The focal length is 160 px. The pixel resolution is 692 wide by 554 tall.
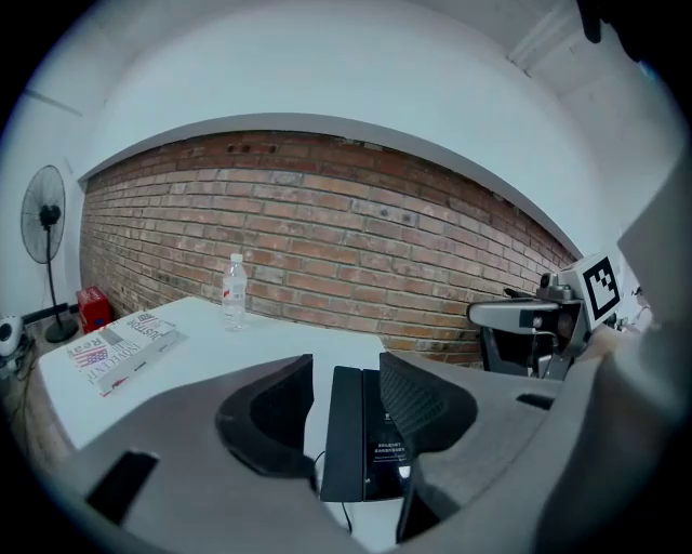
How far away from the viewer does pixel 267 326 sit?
0.504 m

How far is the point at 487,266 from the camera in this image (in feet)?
1.940

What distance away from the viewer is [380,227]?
1.805 feet

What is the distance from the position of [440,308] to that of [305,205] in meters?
0.648

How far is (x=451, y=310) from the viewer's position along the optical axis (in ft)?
1.987

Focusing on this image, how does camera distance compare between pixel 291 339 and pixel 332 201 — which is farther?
pixel 332 201

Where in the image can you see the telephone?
[367, 432]

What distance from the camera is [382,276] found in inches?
22.51

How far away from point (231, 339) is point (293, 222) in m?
0.414

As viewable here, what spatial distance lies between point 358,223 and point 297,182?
0.857 feet

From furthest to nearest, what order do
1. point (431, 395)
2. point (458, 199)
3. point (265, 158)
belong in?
point (458, 199)
point (265, 158)
point (431, 395)

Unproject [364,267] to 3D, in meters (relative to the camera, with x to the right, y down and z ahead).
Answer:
(0.062, -0.031, 0.566)

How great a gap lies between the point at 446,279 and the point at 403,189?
37.9 centimetres

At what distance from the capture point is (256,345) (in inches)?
15.39

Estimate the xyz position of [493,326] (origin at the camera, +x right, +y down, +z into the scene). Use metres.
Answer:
(0.163, 0.055, 0.142)

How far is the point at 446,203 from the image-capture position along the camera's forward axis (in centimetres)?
54.8

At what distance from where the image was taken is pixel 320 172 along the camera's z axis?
0.515 metres

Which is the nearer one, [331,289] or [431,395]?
[431,395]
